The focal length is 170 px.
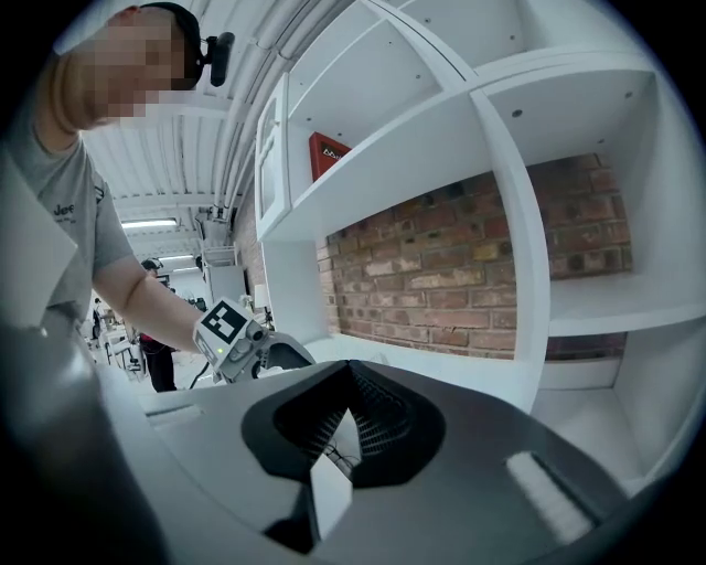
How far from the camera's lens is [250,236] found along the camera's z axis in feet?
6.27

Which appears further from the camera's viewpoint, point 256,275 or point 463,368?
point 256,275

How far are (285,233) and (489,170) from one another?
1.988ft

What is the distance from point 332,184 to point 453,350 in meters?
0.54

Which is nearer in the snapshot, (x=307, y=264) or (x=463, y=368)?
(x=463, y=368)

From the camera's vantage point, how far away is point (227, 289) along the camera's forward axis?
6.712ft

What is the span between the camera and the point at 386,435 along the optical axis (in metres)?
0.07

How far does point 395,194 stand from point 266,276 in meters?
0.52

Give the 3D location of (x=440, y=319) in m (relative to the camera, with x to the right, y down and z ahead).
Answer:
(0.258, 0.114, 0.458)

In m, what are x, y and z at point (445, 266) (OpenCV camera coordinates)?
(0.254, -0.041, 0.431)

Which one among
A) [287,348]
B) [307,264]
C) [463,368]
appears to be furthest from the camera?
[307,264]

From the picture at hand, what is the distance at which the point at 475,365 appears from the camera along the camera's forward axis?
0.32 metres

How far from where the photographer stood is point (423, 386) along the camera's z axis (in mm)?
73

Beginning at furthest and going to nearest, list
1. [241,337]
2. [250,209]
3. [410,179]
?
[250,209] → [410,179] → [241,337]

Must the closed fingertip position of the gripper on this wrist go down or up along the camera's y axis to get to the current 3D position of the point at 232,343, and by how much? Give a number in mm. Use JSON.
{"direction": "down", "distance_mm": 35}

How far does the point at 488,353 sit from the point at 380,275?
0.42m

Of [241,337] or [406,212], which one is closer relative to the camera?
[241,337]

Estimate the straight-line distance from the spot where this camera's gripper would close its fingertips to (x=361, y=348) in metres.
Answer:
0.49

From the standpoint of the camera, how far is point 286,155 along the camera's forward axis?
368mm

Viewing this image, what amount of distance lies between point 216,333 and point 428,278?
1.658ft

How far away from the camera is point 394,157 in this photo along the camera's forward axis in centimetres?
23.1

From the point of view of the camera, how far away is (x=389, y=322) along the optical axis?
1.941ft

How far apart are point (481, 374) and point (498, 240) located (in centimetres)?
32.8

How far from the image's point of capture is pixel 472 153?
0.21 meters

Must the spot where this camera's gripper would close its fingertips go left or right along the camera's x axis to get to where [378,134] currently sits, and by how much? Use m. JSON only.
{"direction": "right", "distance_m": 0.041}

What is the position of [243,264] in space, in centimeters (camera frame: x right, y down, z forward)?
(-183.3, -27.7, 246.6)

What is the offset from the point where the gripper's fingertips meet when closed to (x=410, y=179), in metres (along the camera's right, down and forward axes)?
(0.126, -0.266, 0.201)
